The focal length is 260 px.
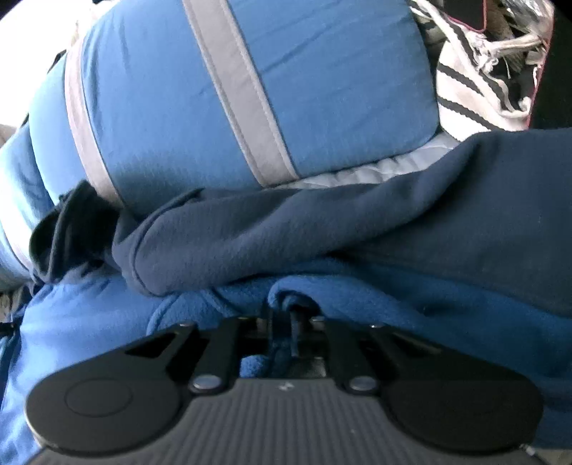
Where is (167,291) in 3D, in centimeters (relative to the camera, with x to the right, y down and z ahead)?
(-7.7, 3.2, 15.9)

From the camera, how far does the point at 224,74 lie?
0.204 meters

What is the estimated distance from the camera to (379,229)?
132mm

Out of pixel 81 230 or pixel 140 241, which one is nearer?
pixel 140 241

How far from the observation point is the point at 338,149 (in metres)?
0.239

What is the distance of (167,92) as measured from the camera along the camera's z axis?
21.5cm

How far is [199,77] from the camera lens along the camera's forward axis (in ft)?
0.678

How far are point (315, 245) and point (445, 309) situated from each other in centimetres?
7.5

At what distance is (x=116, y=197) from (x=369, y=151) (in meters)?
0.297

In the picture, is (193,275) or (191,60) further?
(191,60)

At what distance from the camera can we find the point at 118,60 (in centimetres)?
20.0

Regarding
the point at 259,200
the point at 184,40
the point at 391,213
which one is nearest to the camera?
the point at 391,213

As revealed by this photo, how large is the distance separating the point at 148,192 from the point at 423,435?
0.316 metres

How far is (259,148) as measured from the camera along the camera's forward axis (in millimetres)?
242

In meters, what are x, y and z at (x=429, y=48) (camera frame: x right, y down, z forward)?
(0.137, -0.186, 0.175)

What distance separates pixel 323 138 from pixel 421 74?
11.9cm

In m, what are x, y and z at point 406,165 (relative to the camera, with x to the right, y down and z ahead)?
(0.114, -0.073, 0.225)

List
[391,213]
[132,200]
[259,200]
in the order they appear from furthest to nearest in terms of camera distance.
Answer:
[132,200] → [259,200] → [391,213]

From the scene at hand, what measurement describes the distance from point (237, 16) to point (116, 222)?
242mm

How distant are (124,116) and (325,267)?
26.7 cm

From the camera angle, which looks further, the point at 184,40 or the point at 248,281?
the point at 184,40

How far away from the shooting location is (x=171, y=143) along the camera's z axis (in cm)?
24.2

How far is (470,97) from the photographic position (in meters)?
0.165
